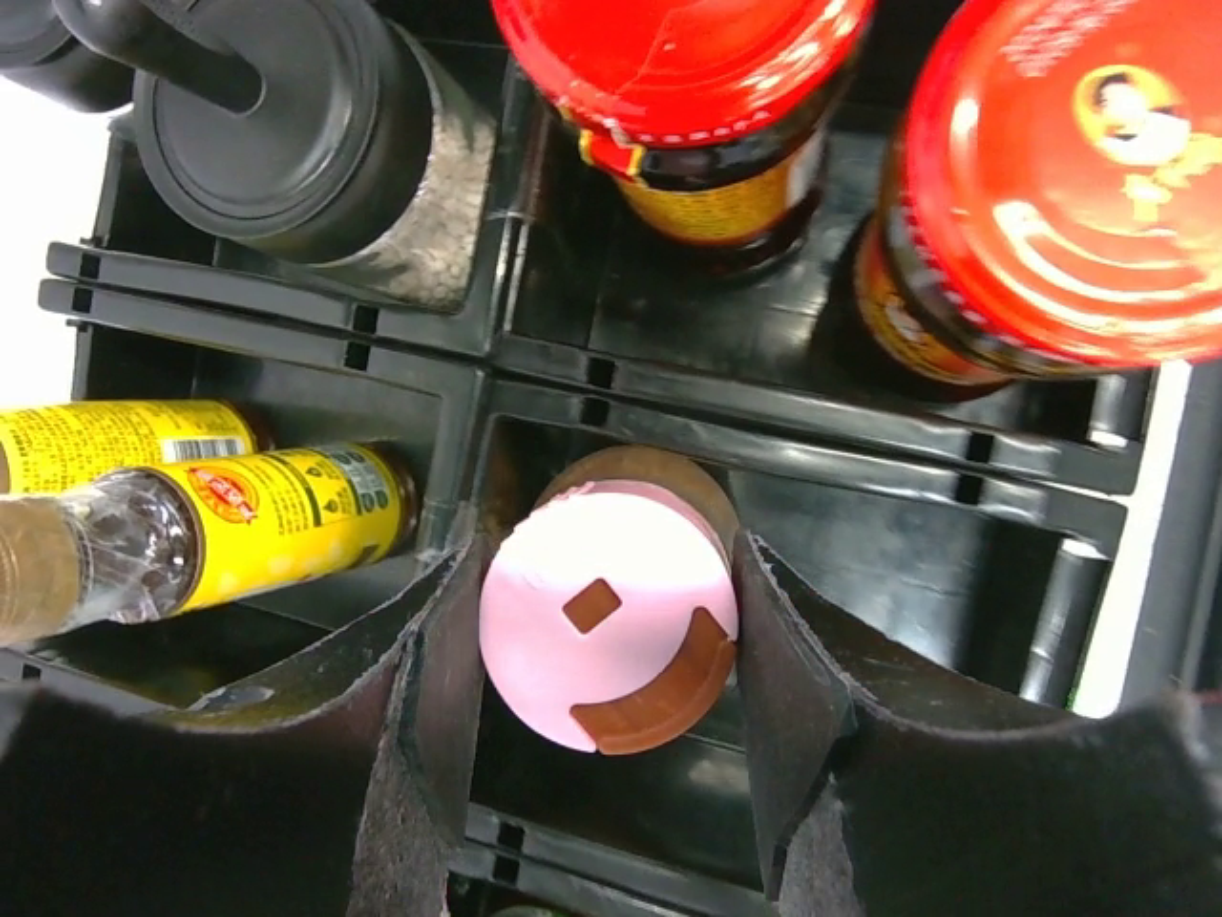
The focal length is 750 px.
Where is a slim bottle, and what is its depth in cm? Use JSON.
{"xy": [159, 543], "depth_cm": 16.4}
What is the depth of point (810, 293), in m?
0.25
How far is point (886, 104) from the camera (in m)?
0.24
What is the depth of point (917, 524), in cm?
24.5
